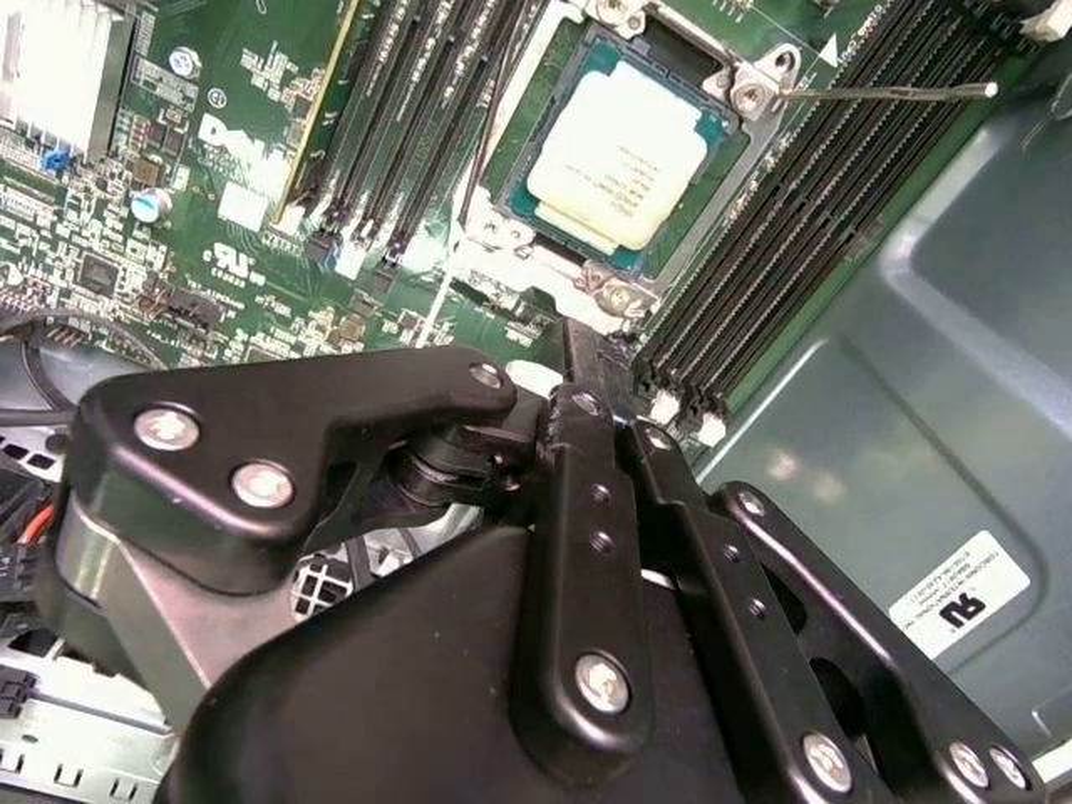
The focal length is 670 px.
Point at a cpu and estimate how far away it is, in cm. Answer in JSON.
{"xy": [612, 159], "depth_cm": 19.2}
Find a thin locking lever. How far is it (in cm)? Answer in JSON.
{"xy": [888, 92], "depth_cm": 14.6}
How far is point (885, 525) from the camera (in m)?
0.171
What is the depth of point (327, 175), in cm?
19.7
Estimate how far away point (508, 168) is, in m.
0.200
